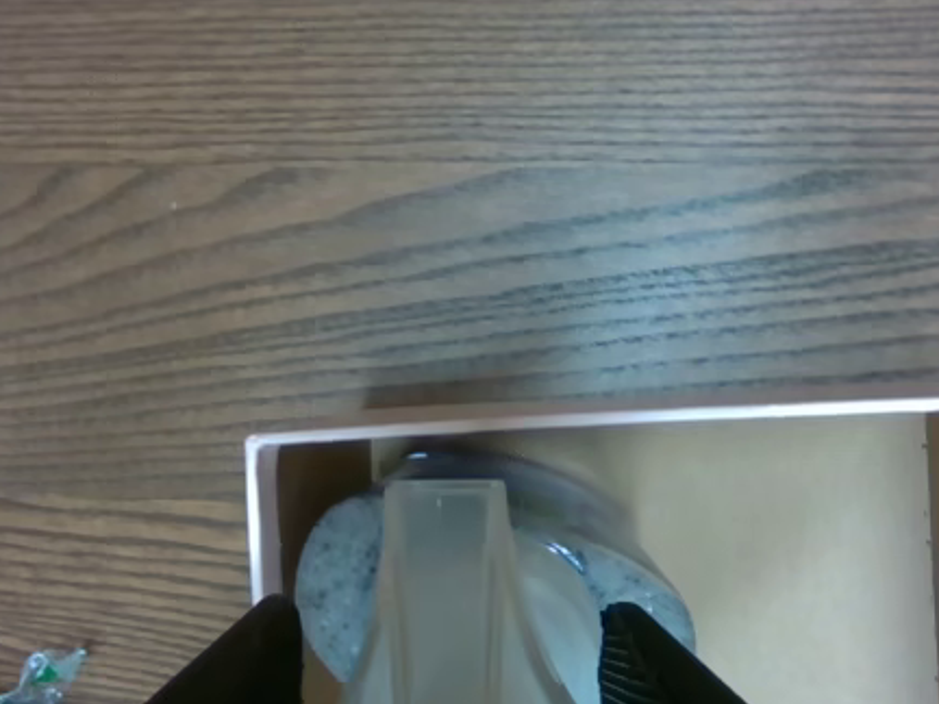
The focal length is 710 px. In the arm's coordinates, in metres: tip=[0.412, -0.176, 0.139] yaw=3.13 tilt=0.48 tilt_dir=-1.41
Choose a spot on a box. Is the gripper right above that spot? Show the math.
Box: at (896, 542)
Spot straight below the gripper: (492, 486)
Offset right in the image ≈ 0.130 m
Offset up in the image ≈ -0.015 m
Image right, in the arm's axes = (cos(yaw), sin(yaw)) = (cos(3.13), sin(3.13)) = (-1.000, 0.012)
Image up, in the arm's axes = (-sin(yaw), cos(yaw)) = (-0.012, -1.000)
Move = offset right × image right + offset up × image up = 0.130 × (-1.000, 0.012) + (-0.015) × (-0.012, -1.000) = (-0.130, 0.017) m
Target = tip + move = (0.412, -0.176) + (-0.130, 0.017) = (0.282, -0.159) m
Length of the move = √((-0.130)² + 0.017²) = 0.131 m
Lined up (within 0.02 m)? 0.131 ≥ 0.02, so no
